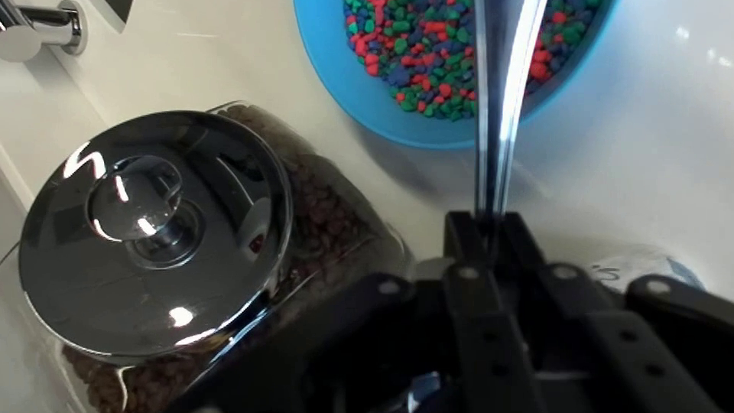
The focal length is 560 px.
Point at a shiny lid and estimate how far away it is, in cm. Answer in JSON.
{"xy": [157, 228], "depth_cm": 26.1}
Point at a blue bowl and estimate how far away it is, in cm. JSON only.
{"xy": [357, 90], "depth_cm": 30.7}
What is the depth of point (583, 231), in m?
0.302
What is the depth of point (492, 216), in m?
0.155
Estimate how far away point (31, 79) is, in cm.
56.7
